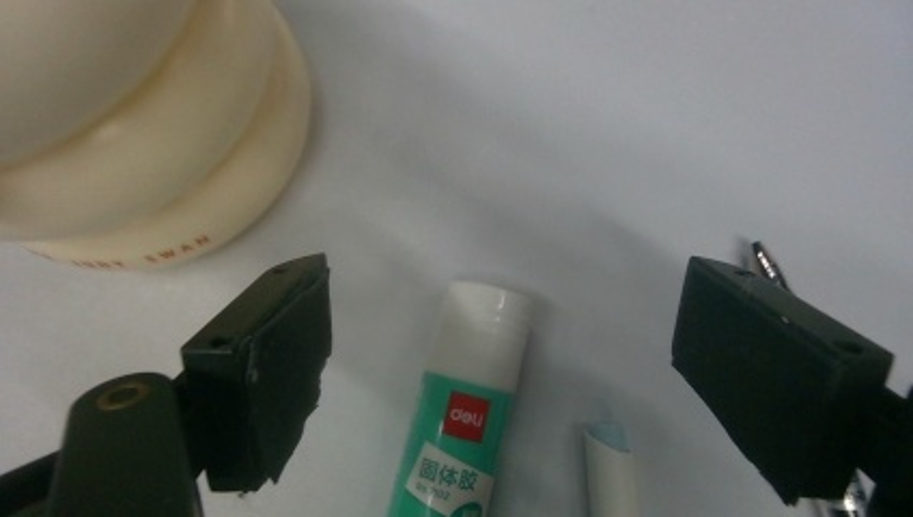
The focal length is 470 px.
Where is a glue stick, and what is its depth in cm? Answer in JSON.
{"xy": [444, 479], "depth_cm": 11.3}
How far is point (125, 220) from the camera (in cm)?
10.7
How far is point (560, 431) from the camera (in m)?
0.137
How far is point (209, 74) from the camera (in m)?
0.097
